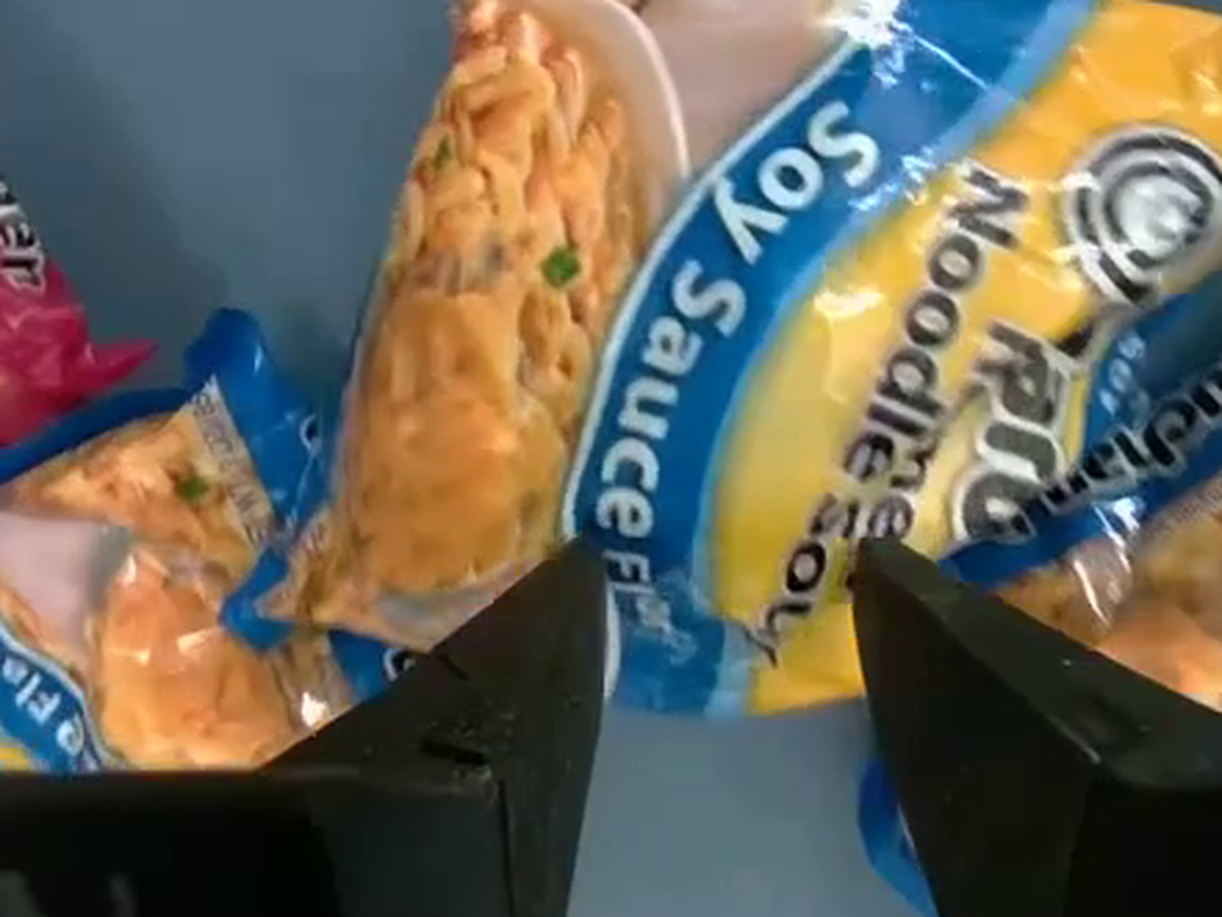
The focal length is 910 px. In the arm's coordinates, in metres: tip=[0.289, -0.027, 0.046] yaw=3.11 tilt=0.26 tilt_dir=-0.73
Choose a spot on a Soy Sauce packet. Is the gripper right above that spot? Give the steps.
Soy Sauce packet: pixel (810, 380)
Spot straight below the gripper: (760, 583)
Error right in the picture: about 0.005 m
Error up in the picture: about 0.024 m
Picture right, in the arm's axes = (cos(yaw), sin(yaw)) = (cos(3.11), sin(3.11)) = (-1.000, 0.032)
Picture up, in the arm's axes = (-sin(yaw), cos(yaw)) = (-0.032, -1.000)
Move = error right * picture right + error up * picture up = 0.005 * (-1.000, 0.032) + 0.024 * (-0.032, -1.000) = (-0.006, -0.024) m
Target = tip + move = (0.289, -0.027) + (-0.006, -0.024) = (0.283, -0.051) m
Distance to move = sqrt((-0.006)^2 + (-0.024)^2) = 0.025 m
Lined up (within 0.02 m)? 0.025 >= 0.02, so no
